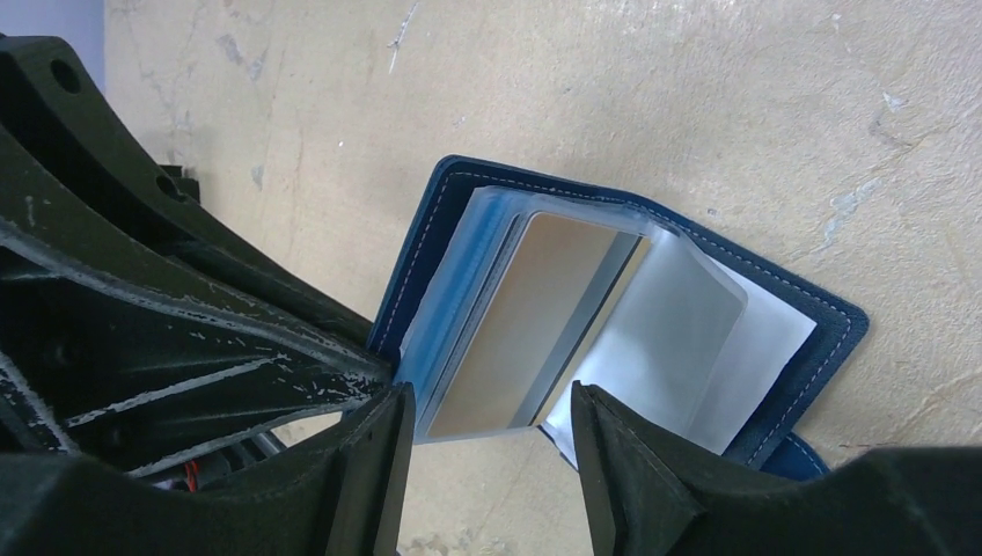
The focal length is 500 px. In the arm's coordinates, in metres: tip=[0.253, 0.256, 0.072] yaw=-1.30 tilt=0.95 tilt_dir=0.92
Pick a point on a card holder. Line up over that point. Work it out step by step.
Card holder: at (461, 174)
Spot straight below the gripper: (554, 353)
Error right in the image ≈ 0.005 m (measured parallel to the ground, though from here the point appears left of the landing spot)
Error up in the image ≈ 0.057 m
Image right, in the arm's axes = (cos(yaw), sin(yaw)) = (cos(-1.30), sin(-1.30)) = (0.267, -0.964)
Image up, in the arm's axes = (-sin(yaw), cos(yaw)) = (0.964, 0.267)
Move = error right × image right + error up × image up = 0.005 × (0.267, -0.964) + 0.057 × (0.964, 0.267) = (0.056, 0.010) m
Target = tip + move = (0.253, 0.256) + (0.056, 0.010) = (0.309, 0.266) m
Distance to move = √(0.056² + 0.010²) = 0.057 m
Lined up before moving (within 0.02 m)? 0.057 ≥ 0.02, so no
